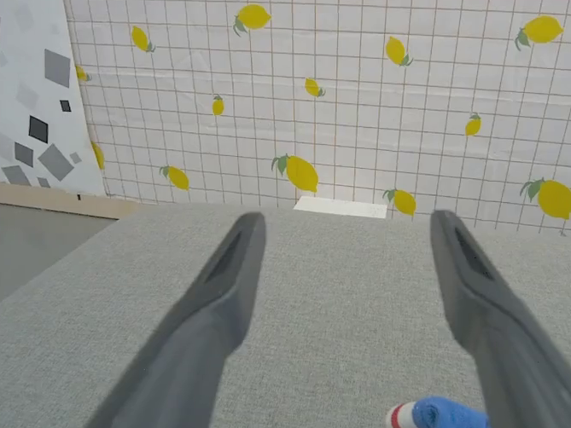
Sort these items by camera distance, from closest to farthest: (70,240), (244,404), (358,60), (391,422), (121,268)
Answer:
(391,422) < (244,404) < (121,268) < (358,60) < (70,240)

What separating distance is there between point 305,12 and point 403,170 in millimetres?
411

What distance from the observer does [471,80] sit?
2.700 feet

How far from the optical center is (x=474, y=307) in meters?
0.085

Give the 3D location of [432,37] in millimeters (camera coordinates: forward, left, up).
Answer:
(808, -297, 363)

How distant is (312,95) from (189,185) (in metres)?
0.431

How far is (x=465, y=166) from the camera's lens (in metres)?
0.907

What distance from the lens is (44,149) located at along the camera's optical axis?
124.3 cm

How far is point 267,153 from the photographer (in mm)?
1038

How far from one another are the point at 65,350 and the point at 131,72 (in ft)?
2.875

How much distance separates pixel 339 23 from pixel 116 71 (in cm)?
56.5

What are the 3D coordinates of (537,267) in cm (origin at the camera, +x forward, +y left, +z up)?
(37.8, -24.1, -5.1)

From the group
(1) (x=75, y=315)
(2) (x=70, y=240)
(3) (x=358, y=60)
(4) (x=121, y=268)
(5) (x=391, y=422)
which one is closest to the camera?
(5) (x=391, y=422)

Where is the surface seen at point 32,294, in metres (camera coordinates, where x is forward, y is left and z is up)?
(0.397, 0.227, -0.072)

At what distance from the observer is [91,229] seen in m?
1.244

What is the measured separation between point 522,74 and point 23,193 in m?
1.421

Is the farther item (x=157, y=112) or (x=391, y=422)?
(x=157, y=112)

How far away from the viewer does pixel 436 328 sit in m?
0.310

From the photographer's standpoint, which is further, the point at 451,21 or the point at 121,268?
the point at 451,21

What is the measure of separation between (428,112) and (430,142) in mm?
70

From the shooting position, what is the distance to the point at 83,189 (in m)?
1.273

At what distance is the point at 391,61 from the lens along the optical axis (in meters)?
0.853
